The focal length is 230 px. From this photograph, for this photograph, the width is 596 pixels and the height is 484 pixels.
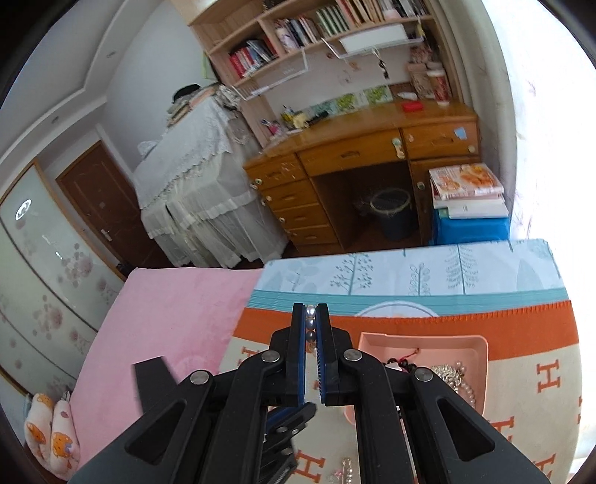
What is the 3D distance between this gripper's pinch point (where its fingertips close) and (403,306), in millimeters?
301

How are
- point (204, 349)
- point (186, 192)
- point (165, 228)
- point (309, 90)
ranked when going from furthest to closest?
1. point (165, 228)
2. point (186, 192)
3. point (309, 90)
4. point (204, 349)

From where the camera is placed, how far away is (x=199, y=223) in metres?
1.882

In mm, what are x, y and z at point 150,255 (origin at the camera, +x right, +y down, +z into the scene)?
(-2219, 43, 2805)

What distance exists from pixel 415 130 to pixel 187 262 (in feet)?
8.531

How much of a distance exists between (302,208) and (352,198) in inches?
16.27

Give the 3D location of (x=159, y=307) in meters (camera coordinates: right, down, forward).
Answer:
(-0.665, 0.257, 0.890)

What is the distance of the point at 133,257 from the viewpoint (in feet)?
8.416

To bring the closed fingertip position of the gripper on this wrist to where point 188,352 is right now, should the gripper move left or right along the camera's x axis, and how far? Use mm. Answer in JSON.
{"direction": "left", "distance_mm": 385}

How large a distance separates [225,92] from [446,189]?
1.461 metres

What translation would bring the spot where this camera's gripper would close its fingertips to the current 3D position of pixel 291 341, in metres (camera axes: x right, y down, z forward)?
(-0.006, 0.000, -0.040)

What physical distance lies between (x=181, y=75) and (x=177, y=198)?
1251 mm

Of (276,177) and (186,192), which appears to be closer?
(276,177)

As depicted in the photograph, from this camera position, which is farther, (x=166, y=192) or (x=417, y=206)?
(x=166, y=192)

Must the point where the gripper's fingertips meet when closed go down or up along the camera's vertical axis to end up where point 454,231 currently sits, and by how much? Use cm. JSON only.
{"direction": "up", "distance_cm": 11.8}

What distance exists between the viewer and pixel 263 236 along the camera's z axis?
1.763 metres

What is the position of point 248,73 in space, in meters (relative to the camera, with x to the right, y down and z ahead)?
(-0.388, -1.265, 1.219)

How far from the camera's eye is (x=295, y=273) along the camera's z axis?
0.547m

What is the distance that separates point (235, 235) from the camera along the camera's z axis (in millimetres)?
1867

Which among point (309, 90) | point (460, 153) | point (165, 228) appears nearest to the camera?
point (460, 153)

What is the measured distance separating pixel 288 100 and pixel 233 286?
1.445 meters

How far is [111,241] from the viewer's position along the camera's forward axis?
2280 millimetres

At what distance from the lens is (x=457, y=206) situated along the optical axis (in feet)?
2.276

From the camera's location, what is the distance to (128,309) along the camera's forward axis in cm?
101.3

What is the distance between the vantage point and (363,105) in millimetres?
1320

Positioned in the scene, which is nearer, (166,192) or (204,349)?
(204,349)

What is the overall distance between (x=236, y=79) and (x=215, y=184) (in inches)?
32.49
